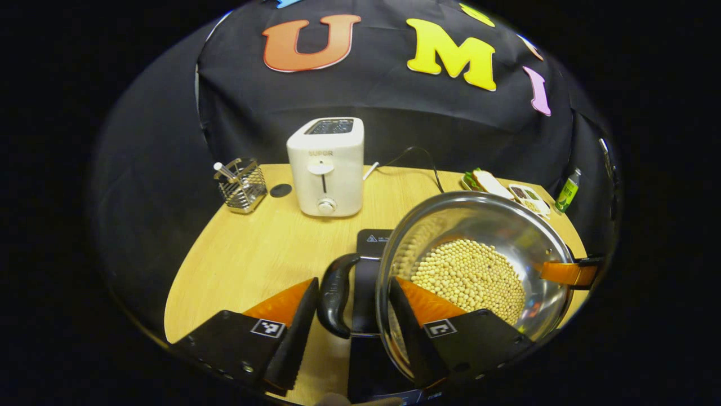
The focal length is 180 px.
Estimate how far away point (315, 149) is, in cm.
23.9
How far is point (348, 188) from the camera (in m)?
0.293
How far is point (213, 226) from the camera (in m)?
0.294
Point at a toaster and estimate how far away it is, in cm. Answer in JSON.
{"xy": [324, 145], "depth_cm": 23.8}
